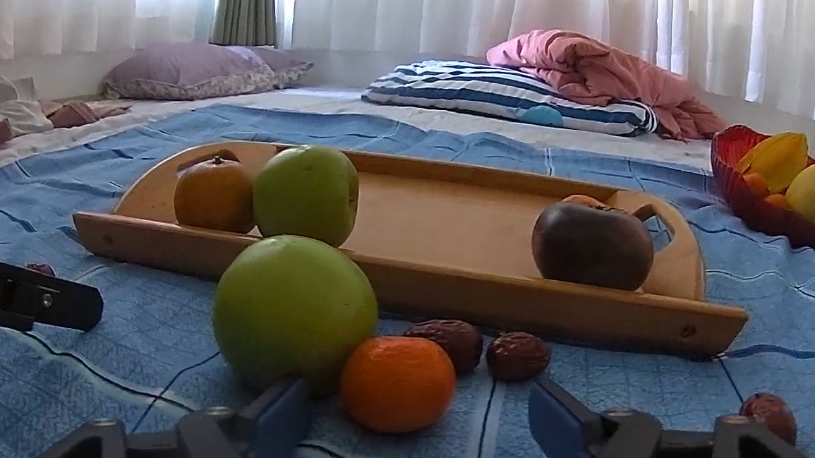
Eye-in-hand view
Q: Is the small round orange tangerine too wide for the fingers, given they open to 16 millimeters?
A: Yes
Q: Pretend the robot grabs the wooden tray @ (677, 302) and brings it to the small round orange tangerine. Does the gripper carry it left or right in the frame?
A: Left
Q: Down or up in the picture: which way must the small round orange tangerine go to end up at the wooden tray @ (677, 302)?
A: Up
